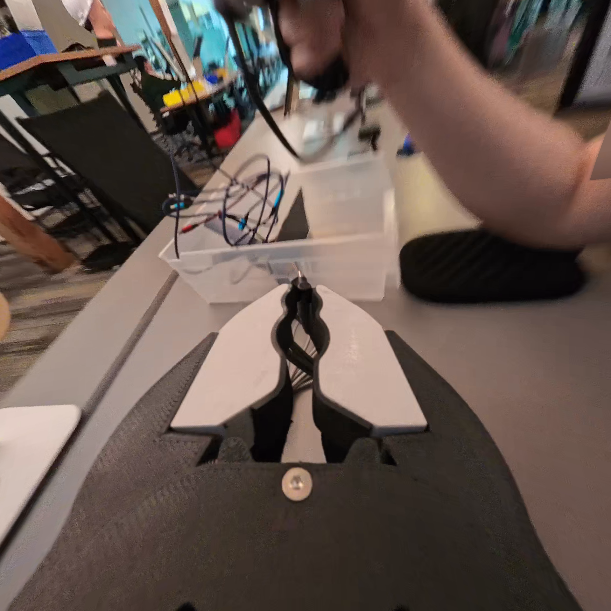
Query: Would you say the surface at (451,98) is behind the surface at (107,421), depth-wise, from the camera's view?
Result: no
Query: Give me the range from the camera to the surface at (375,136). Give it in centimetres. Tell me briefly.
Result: Somewhere near 80.2 cm.
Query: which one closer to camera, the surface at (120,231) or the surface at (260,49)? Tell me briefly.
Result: The surface at (120,231) is closer.
